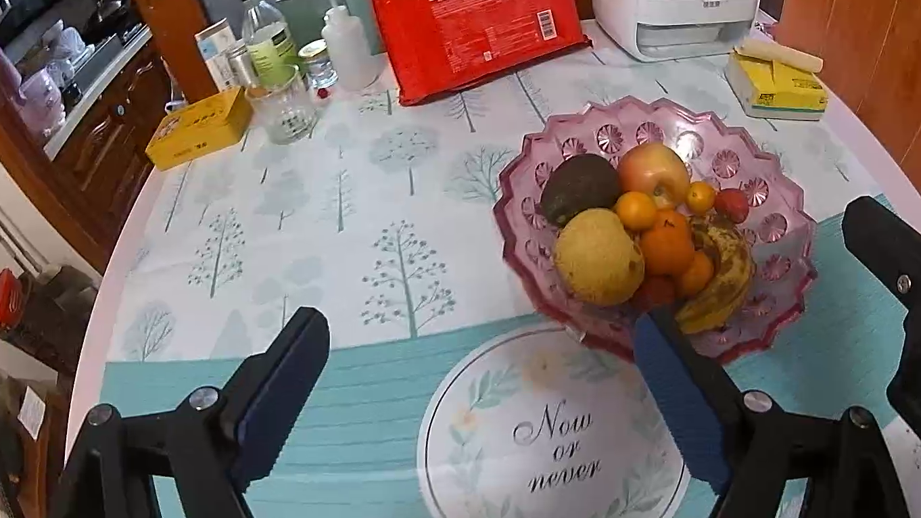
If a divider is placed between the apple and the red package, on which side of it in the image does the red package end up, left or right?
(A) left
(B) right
A
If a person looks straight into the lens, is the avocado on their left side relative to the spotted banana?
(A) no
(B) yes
A
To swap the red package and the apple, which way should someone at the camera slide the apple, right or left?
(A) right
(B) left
B
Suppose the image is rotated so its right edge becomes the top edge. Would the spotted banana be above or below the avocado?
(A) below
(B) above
B
